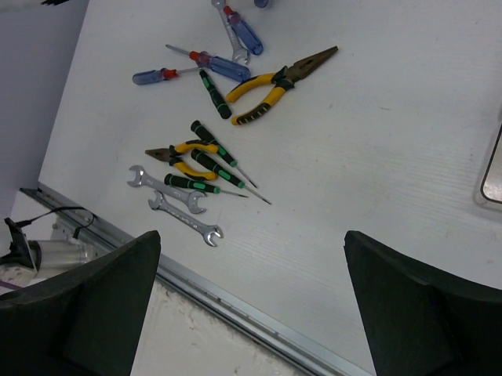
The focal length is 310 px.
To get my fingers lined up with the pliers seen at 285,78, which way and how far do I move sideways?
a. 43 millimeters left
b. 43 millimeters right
b.
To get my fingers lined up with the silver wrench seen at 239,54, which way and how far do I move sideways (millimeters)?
17 millimeters left.
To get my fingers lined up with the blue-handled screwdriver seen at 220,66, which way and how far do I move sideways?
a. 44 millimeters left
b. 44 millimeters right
a.
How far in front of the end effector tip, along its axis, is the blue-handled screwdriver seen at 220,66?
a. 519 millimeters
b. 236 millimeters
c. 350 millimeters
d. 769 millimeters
c.
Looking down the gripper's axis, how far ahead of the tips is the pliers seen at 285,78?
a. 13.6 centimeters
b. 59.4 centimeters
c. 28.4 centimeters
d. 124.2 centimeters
c.
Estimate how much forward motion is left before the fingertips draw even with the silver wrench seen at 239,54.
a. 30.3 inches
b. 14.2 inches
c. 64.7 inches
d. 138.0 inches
b.
